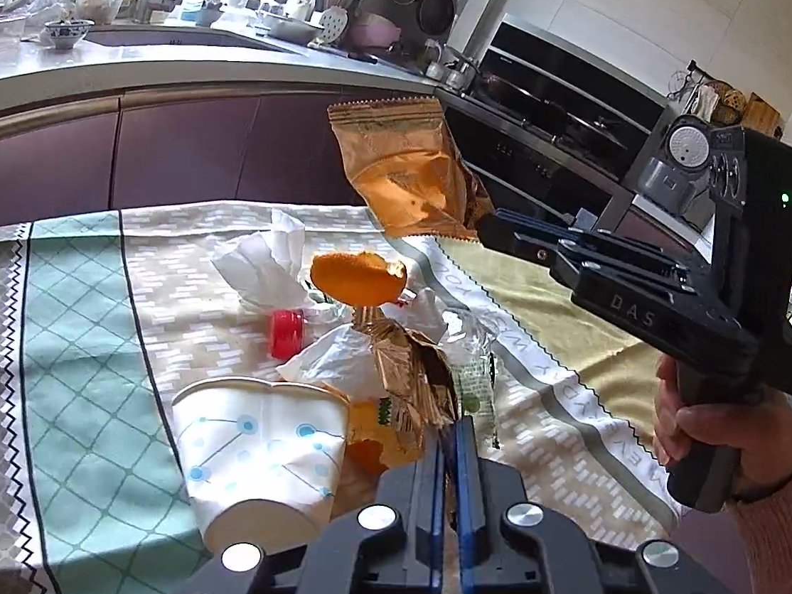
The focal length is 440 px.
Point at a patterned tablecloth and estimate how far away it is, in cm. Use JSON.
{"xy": [79, 358], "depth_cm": 18.5}
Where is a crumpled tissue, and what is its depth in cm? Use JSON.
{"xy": [264, 266], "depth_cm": 26.9}
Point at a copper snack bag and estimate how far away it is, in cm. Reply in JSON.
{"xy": [403, 173], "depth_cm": 19.6}
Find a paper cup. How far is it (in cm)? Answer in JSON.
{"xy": [261, 457], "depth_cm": 16.6}
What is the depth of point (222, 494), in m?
0.14
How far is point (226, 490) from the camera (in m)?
0.14
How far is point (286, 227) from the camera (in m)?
0.27
